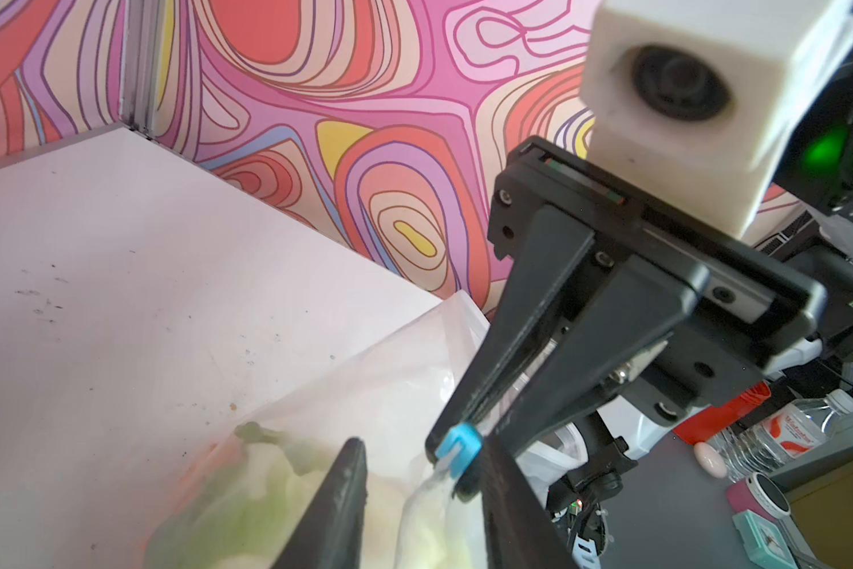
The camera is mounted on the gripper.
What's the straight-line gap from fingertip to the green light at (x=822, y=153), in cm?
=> 20.9cm in a straight line.
